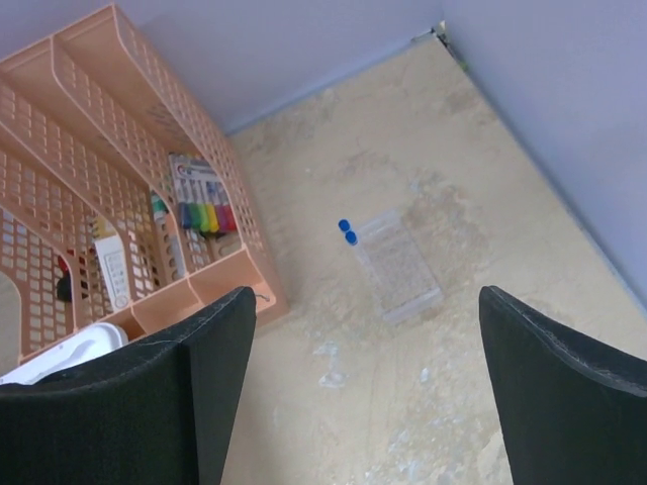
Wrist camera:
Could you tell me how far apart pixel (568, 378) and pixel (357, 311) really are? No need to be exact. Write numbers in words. four hundred eighty-two millimetres
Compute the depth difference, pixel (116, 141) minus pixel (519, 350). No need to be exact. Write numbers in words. four hundred fifty-two millimetres
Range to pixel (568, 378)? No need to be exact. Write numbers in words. seventy-eight millimetres
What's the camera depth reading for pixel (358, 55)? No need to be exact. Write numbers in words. seven hundred thirty-six millimetres
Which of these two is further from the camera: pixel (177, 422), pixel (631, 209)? pixel (631, 209)
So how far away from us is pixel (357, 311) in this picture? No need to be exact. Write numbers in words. five hundred fifty-six millimetres
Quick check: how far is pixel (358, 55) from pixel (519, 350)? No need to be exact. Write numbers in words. seven hundred seventeen millimetres
